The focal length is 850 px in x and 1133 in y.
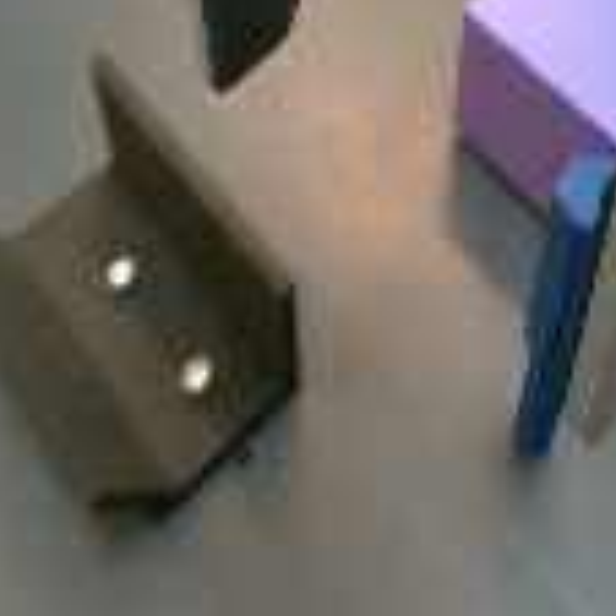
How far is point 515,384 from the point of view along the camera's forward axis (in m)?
0.326

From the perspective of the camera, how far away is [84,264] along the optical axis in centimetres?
35.3

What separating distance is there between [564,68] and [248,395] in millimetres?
154

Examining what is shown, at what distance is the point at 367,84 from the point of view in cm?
40.5

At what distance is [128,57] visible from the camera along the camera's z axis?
0.419 m

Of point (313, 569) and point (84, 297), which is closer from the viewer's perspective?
point (313, 569)

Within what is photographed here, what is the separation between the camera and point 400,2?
1.414 feet

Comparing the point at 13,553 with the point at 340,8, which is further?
the point at 340,8

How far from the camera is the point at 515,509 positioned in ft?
0.990

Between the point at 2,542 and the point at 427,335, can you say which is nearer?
the point at 2,542

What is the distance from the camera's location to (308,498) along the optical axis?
30.7 centimetres

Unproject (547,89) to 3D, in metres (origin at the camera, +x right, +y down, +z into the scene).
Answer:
(0.093, -0.063, 0.326)

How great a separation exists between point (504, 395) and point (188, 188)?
0.435 ft

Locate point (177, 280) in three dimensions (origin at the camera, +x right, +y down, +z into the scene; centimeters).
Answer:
(-5.2, -0.8, 34.8)

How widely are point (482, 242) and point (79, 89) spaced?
0.196m

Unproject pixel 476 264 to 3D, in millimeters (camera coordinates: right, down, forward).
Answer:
(71, -13, 353)

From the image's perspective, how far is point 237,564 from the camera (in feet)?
0.975

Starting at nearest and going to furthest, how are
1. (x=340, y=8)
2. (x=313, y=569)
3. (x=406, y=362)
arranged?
1. (x=313, y=569)
2. (x=406, y=362)
3. (x=340, y=8)

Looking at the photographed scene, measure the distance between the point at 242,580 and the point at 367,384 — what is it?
0.247 ft

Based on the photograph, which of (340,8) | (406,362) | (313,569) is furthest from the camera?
(340,8)

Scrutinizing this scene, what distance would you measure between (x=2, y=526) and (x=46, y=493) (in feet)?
0.056

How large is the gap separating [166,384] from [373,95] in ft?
0.489

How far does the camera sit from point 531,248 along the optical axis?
35.6 cm
